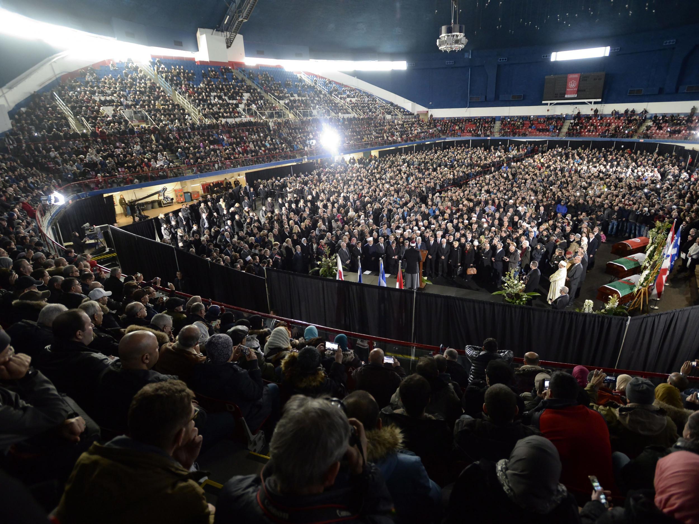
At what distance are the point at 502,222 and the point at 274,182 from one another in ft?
44.7

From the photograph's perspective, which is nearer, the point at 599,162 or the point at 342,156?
the point at 599,162

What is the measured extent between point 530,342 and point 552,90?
43.5 metres

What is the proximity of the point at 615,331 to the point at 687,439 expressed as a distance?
17.4 feet

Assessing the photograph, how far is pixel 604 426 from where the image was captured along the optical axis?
2680 mm

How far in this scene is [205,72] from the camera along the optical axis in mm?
32281

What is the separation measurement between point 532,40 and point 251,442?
161 feet

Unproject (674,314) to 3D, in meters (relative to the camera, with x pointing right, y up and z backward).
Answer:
(5.95, -0.96, -6.78)

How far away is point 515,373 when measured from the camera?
4.71 meters

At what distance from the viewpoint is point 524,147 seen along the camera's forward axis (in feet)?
120

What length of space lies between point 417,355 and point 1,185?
1476 centimetres

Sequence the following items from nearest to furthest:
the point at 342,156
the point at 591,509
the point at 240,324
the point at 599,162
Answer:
the point at 591,509 → the point at 240,324 → the point at 599,162 → the point at 342,156

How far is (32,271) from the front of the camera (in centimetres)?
619

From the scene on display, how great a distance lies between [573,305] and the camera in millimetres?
10766

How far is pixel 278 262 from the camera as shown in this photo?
36.1 feet

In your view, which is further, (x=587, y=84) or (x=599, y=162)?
(x=587, y=84)

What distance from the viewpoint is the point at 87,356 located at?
2.83 meters

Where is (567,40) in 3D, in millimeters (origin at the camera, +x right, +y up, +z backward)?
(22787, 23181, -38688)

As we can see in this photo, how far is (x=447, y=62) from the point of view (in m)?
45.5

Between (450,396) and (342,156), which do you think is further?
(342,156)

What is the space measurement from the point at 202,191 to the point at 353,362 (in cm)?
2206

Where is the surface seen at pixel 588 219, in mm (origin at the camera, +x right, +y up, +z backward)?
(9440, 1686, -14586)

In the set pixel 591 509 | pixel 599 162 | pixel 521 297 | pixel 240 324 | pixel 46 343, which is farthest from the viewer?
pixel 599 162
